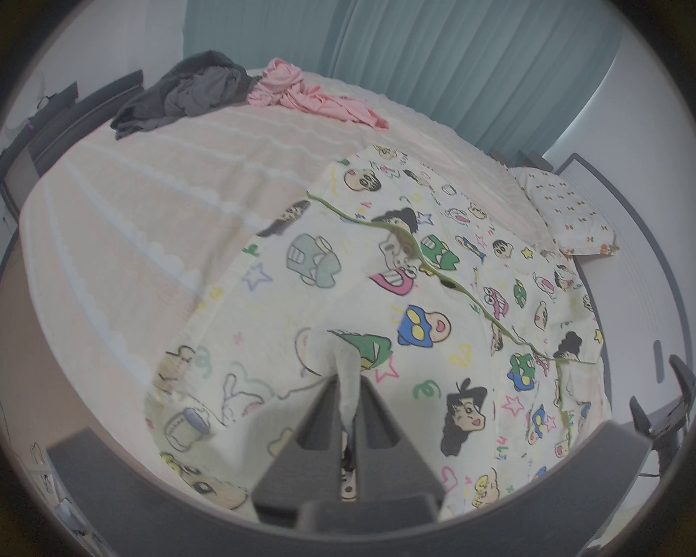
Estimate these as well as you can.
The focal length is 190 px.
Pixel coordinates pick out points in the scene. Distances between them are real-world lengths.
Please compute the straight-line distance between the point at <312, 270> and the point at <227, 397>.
Straight line: 0.107 meters.
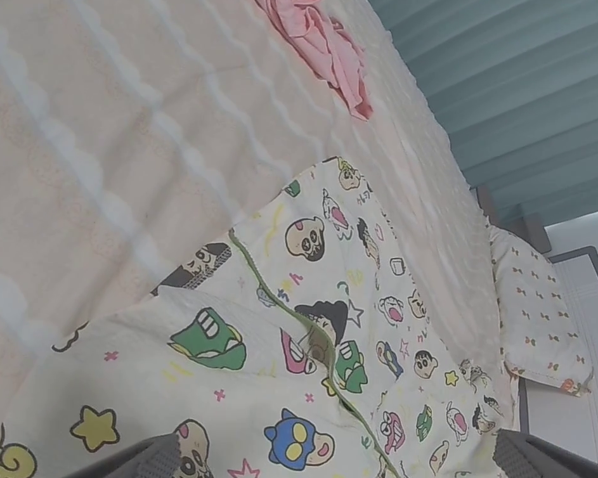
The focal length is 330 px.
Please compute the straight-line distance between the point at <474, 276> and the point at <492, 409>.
Straight line: 0.424 meters.
